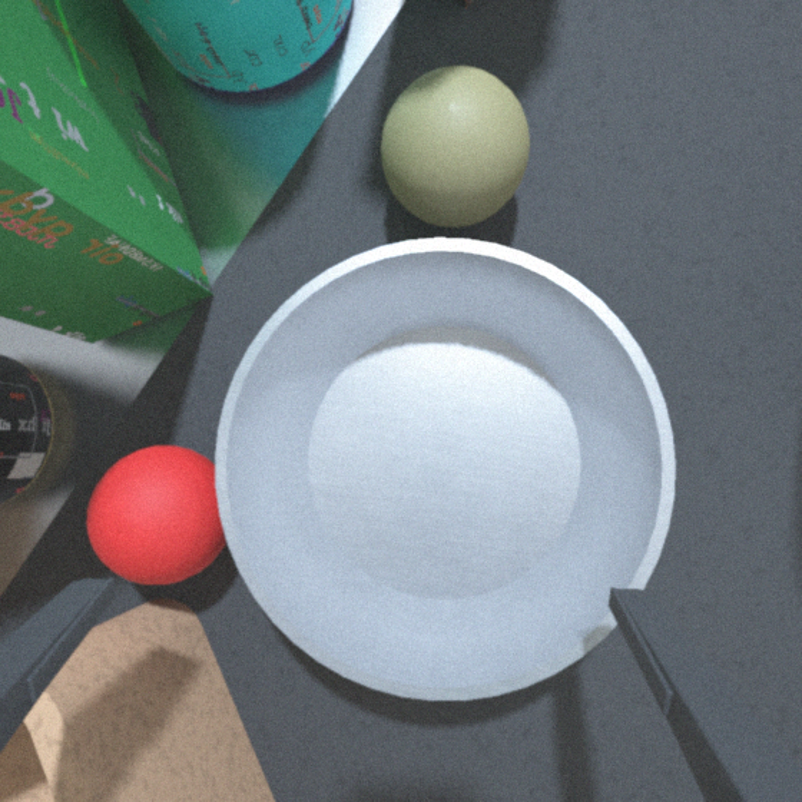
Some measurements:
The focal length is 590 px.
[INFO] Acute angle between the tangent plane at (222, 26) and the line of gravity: 0 degrees
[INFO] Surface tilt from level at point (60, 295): 90 degrees
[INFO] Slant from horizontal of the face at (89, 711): 90 degrees
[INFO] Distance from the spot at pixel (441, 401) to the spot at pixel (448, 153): 0.072 m
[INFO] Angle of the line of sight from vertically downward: 8 degrees
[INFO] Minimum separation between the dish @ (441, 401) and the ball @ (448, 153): 0.012 m
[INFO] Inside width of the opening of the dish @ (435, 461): 0.110 m
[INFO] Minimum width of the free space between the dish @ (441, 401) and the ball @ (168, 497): 0.006 m
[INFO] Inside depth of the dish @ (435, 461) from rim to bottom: 0.034 m
